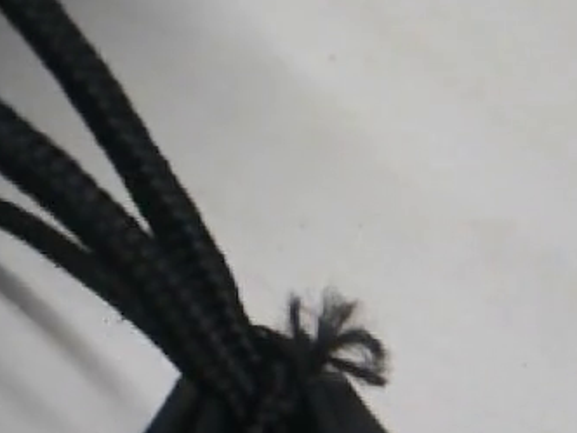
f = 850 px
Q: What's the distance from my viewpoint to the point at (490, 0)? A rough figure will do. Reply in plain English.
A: The point at (490, 0) sits 369 mm from the camera.
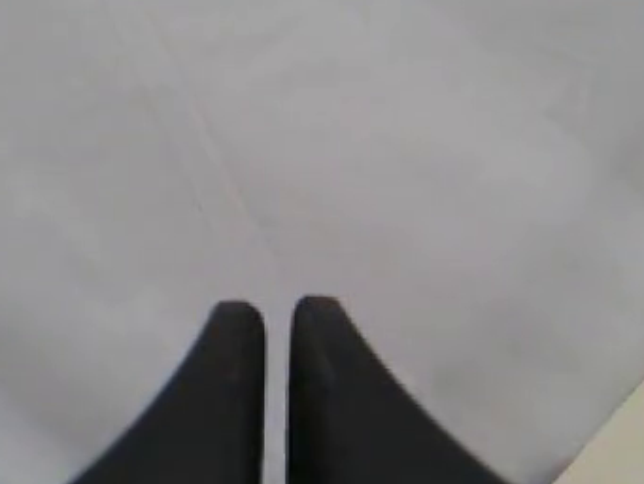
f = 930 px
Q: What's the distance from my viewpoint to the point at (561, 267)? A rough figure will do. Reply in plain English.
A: The point at (561, 267) sits 667 mm from the camera.
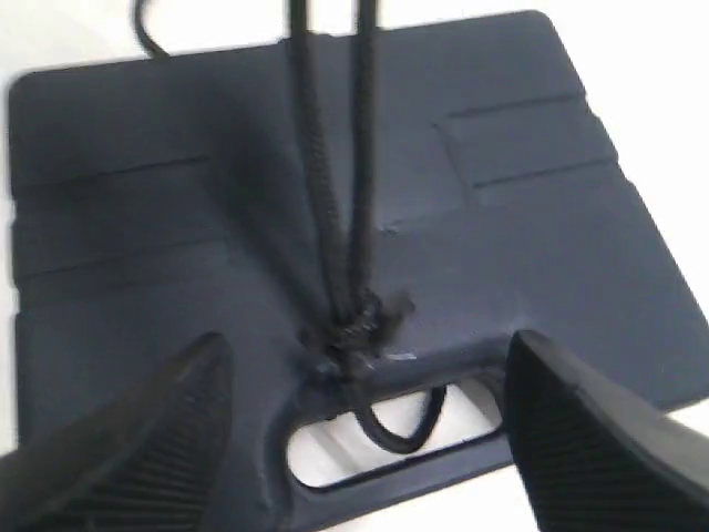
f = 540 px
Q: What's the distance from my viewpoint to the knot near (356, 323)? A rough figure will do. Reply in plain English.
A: The knot near (356, 323) sits 211 mm from the camera.
